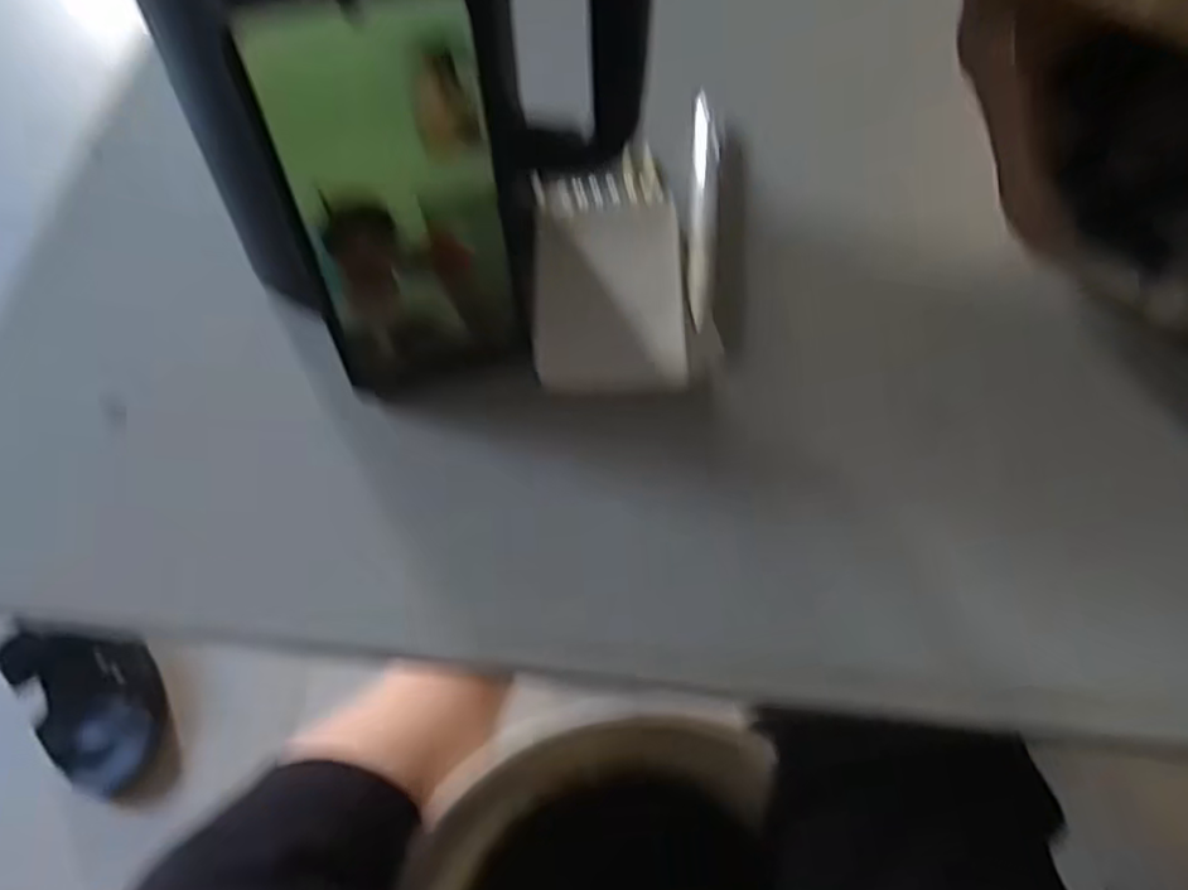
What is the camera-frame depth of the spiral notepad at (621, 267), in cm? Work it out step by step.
Edge pixels: (633, 146), (650, 391)
Physical span parallel to the image plane ≈ 11.6 cm
Apparent span = √((650 − 633)² + (391 − 146)²) = 246 px
Focal length ≈ 860 px
Distance from the camera = focal length × physical span / apparent span = 860 × 11.6 / 246 = 40.6 cm
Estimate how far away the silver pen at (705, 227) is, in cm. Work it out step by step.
Edge pixels: (708, 98), (697, 332)
Physical span parallel to the image plane ≈ 11.6 cm
Apparent span = √((708 − 697)² + (332 − 98)²) = 234 px
Distance from the camera = focal length × physical span / apparent span = 860 × 11.6 / 234 = 42.6 cm
